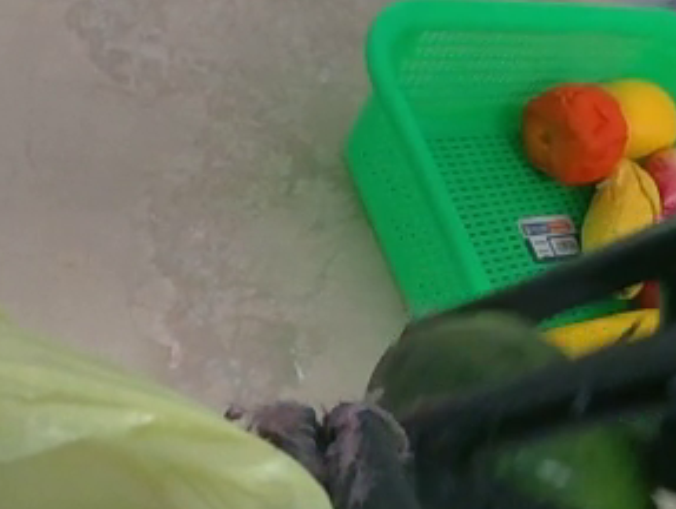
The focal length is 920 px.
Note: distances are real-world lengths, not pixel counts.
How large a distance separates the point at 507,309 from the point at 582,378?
6.3cm

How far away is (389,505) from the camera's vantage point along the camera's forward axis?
0.081 meters

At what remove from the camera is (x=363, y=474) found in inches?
3.33

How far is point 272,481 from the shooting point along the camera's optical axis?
8.1 cm

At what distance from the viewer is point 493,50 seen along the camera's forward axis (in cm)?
60.4

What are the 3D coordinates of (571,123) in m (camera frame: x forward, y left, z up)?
(0.626, -0.159, 0.090)

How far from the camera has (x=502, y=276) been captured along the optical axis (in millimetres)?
608

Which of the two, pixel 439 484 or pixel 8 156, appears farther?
pixel 8 156

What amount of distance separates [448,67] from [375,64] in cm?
10.6

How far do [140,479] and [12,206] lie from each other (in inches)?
15.81

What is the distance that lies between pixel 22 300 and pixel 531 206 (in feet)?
1.193

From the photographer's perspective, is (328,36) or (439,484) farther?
(328,36)

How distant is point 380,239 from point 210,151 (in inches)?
4.52

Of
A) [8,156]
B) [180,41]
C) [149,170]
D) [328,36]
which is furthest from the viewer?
[328,36]

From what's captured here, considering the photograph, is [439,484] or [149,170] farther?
[149,170]

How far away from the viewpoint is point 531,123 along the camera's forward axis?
652mm

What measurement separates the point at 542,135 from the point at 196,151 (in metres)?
0.253

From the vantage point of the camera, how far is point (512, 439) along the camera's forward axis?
15.5cm

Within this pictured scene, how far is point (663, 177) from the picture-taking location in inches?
27.04

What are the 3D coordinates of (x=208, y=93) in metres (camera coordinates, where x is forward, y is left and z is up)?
(0.556, 0.079, 0.099)

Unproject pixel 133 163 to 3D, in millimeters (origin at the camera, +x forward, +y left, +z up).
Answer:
(505, 114, 51)

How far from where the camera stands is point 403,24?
533 millimetres

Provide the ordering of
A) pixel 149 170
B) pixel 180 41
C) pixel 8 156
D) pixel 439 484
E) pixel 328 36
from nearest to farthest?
1. pixel 439 484
2. pixel 8 156
3. pixel 149 170
4. pixel 180 41
5. pixel 328 36
